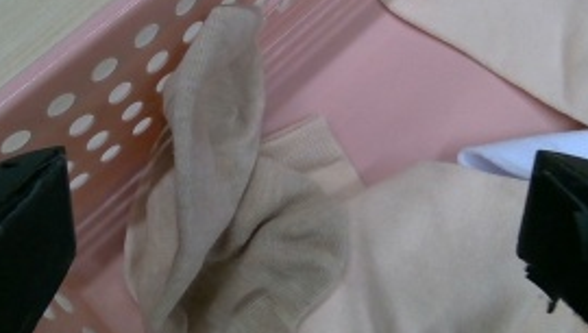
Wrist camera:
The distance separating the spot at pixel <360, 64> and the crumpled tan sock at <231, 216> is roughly 4 inches.
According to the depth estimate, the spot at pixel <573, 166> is 3 inches from the camera.
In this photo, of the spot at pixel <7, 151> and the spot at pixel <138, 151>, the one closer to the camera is the spot at pixel <7, 151>.
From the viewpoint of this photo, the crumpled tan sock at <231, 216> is 6 inches away.
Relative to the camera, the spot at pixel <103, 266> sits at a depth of 7 inches.
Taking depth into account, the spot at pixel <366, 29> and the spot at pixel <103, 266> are 6 inches apart.
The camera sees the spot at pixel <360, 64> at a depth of 8 inches.
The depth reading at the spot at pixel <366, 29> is 8 inches.
